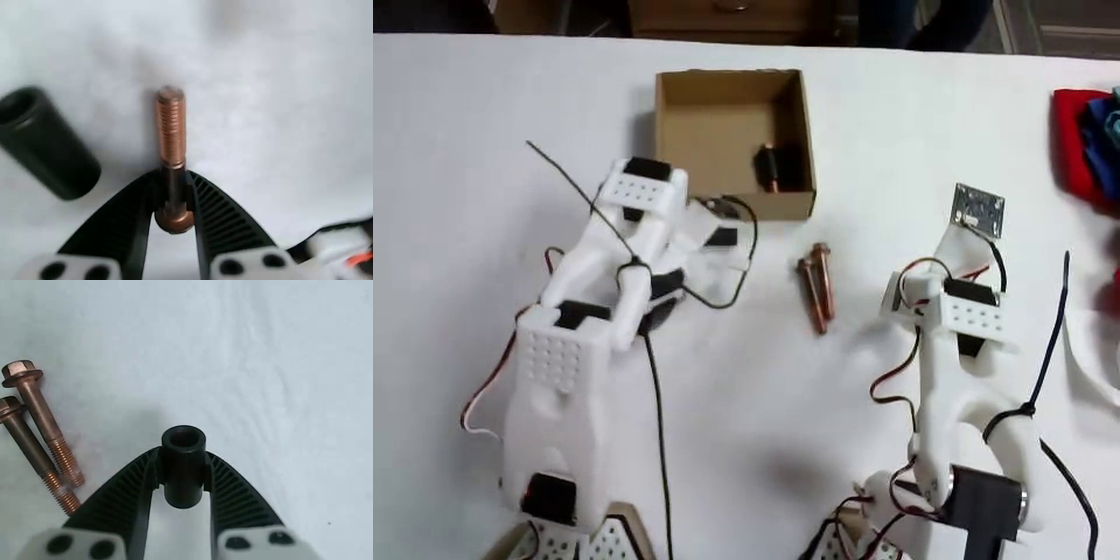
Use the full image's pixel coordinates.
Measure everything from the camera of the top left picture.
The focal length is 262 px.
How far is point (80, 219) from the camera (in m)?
0.126
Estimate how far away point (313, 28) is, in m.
0.085
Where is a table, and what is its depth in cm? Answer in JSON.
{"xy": [279, 87], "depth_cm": 9.9}
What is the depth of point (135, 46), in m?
0.076
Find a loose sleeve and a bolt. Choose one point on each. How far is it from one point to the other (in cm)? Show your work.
Loose sleeve: pixel (47, 143), depth: about 7.8 cm
Bolt: pixel (171, 125), depth: about 9.4 cm
Gap across the image: about 3.6 cm
Depth gap = 9.4 - 7.8 = 1.6 cm
Distance = sqrt(gap across the image^2 + depth gap^2) = sqrt(3.6^2 + 1.6^2) = 3.9 cm
